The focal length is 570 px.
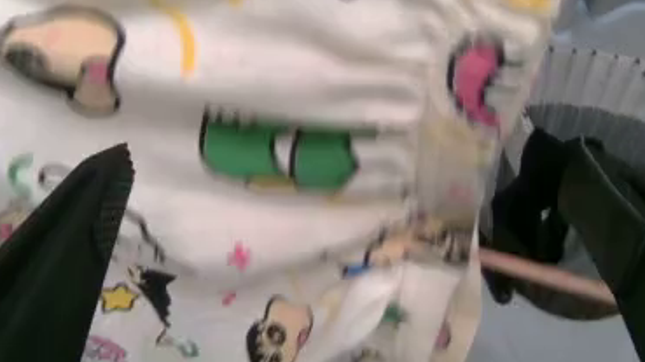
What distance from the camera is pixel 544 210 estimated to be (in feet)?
2.90

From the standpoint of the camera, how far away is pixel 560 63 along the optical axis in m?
1.07

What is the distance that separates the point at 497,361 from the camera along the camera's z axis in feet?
3.89

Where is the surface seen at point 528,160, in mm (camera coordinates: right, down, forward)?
(318, -32, 883)

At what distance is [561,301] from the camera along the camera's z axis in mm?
1153

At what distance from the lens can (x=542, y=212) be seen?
889 mm

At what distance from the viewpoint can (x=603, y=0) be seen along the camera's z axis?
1.68m

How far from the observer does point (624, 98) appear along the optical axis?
109.2cm

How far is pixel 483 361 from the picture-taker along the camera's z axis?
118.4 cm

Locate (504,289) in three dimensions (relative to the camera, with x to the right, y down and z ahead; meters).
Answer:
(0.393, 0.235, 1.239)

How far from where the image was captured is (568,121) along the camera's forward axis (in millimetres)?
1188

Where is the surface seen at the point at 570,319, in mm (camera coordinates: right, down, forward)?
(530, 296, 1224)
